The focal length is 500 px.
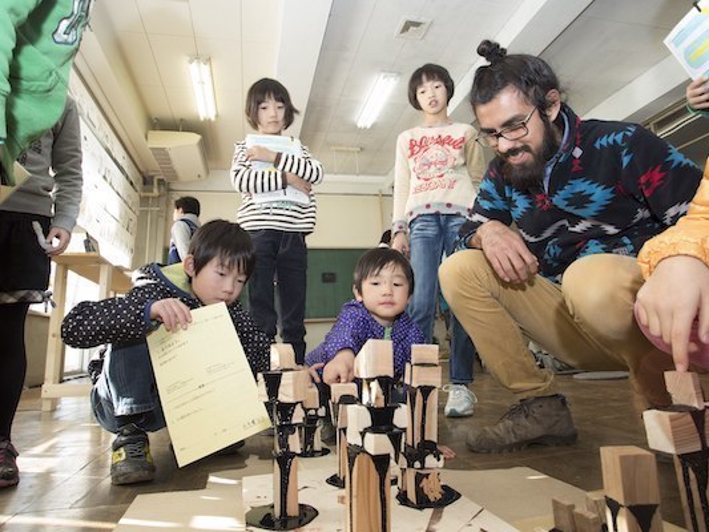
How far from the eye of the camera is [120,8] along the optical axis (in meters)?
3.56

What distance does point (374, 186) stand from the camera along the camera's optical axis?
693cm

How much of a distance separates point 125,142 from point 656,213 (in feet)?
16.7

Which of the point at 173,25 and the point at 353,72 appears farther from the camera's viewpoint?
the point at 353,72

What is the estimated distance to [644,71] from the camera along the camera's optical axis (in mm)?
4338

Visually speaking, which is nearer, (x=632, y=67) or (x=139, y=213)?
(x=632, y=67)

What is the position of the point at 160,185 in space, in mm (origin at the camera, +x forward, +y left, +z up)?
(6105, 2346, 973)

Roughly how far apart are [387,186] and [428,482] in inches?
246

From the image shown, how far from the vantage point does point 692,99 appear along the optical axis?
1.25 m

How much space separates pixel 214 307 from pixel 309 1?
2.92 metres

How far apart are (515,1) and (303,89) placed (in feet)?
6.08

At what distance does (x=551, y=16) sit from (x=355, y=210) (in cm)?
379

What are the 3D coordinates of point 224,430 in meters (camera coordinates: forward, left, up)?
(1.01, 0.26, -0.33)

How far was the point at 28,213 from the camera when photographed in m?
1.23

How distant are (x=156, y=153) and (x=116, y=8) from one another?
1.91m

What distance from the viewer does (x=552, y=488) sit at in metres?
0.89

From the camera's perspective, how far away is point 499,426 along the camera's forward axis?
1.22 meters

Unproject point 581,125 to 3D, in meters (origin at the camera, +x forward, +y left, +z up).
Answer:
(1.20, -0.55, 0.34)

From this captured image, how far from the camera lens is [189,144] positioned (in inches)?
203

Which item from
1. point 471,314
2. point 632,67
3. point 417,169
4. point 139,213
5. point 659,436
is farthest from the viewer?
point 139,213

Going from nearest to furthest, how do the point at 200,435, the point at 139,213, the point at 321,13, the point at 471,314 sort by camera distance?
the point at 200,435 < the point at 471,314 < the point at 321,13 < the point at 139,213

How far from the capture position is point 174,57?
13.6 ft

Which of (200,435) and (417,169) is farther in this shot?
(417,169)
